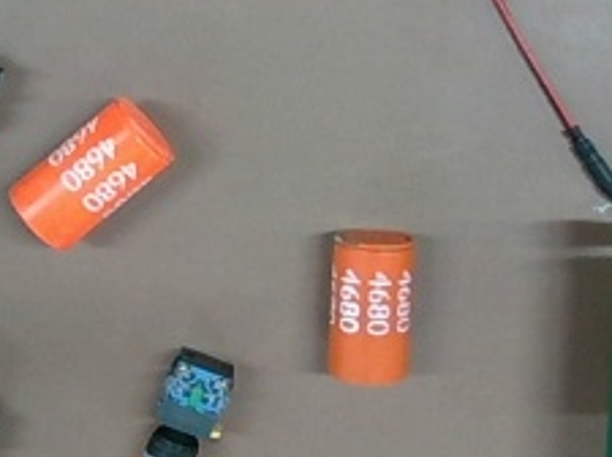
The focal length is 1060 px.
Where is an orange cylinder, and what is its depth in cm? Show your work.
Pixel: (115, 153)
Opposite edges: (28, 227), (153, 122)
Span in pixels = sqrt((153 - 28)^2 + (227 - 122)^2) = 163 px
Physical span: about 8.7 cm
Distance = focal length * physical span / span in pixels = 1060 * 8.7 / 163 = 56.6 cm
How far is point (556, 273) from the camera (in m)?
0.623
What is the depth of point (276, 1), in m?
0.597
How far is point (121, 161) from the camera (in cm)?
56.2
